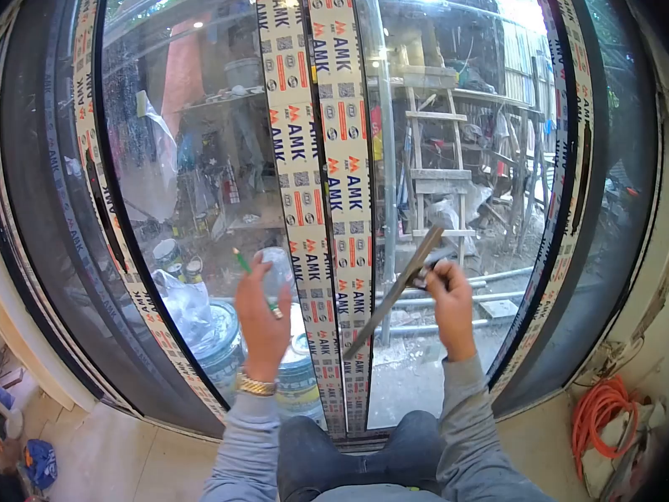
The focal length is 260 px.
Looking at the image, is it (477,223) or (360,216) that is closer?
(360,216)

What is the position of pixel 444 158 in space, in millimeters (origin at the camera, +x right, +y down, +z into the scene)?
(1099, -910, 2284)

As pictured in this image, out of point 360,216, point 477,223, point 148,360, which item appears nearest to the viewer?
point 360,216

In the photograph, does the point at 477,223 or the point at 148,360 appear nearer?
the point at 148,360

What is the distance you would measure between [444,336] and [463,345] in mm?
34

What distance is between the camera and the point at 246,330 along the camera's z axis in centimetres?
35.5

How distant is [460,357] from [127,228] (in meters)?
0.570

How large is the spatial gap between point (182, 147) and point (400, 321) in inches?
86.17

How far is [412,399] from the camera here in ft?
3.705

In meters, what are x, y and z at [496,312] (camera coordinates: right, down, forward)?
(1.102, 0.416, 1.453)

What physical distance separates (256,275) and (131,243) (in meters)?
0.244

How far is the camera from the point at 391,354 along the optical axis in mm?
1436

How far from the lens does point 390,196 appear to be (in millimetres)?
1027

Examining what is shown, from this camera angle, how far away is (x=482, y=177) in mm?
2966

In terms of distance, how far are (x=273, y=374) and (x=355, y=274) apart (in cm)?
21.6

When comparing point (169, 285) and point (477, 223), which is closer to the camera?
point (169, 285)

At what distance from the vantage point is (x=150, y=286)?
388 millimetres

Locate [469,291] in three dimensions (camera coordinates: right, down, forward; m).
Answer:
(0.204, 0.062, 0.348)

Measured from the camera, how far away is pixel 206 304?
2.349 ft

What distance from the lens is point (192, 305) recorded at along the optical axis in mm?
707

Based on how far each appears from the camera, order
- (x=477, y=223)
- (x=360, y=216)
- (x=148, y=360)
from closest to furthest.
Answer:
(x=360, y=216)
(x=148, y=360)
(x=477, y=223)

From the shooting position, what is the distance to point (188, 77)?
1.458 meters

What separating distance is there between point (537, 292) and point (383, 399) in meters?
1.024
